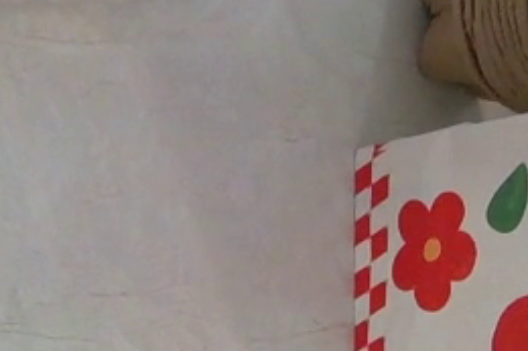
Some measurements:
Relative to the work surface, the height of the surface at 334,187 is 0.000 meters.
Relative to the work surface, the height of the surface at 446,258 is 0.051 meters.
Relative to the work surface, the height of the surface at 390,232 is 0.022 meters.
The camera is 0.253 meters above the work surface.
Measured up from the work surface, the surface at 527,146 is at 0.090 meters.
